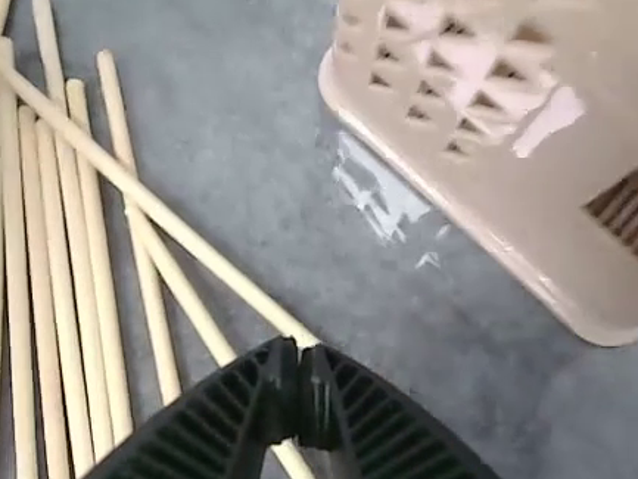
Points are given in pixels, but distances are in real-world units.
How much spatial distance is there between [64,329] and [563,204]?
0.151 m

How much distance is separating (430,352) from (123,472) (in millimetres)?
138

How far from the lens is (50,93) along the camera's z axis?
0.232m

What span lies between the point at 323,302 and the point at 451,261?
0.151ft

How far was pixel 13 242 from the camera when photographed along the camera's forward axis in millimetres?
216

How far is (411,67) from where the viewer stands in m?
0.181

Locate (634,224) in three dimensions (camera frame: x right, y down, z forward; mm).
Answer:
(79, -4, 164)

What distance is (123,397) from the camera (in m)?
0.203

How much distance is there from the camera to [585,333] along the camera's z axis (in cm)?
21.5

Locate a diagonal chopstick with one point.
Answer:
(136,195)

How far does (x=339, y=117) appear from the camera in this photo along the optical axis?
23.3 centimetres

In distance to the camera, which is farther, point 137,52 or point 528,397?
point 137,52

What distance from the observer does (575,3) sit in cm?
11.9

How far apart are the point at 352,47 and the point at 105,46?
9.4 centimetres

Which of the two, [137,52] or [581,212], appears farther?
[137,52]

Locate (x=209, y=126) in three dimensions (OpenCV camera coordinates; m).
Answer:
(-0.037, -0.039, 0.232)

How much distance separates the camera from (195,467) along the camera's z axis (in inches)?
3.70

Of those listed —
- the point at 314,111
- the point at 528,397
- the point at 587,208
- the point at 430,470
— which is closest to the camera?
the point at 430,470
